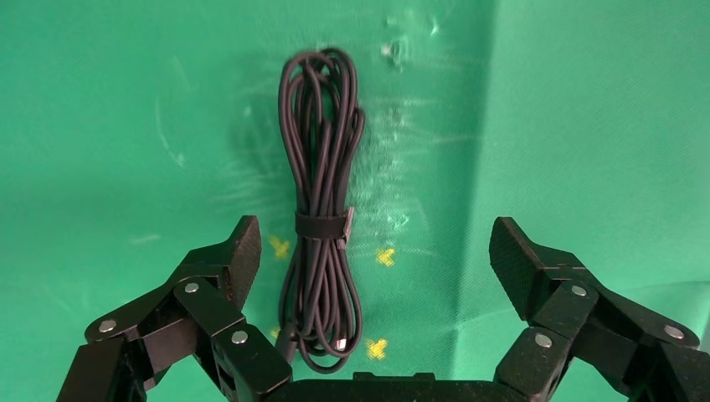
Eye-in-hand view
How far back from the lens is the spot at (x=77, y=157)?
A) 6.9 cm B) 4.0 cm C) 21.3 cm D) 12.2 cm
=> C
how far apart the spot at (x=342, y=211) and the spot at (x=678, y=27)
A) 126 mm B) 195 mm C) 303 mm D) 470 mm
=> B
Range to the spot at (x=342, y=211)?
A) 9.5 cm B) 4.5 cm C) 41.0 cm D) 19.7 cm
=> D
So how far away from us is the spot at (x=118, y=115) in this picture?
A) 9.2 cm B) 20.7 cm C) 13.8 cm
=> B
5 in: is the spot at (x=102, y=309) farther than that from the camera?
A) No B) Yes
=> B
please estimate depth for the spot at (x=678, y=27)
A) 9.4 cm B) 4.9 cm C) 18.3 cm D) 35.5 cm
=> C
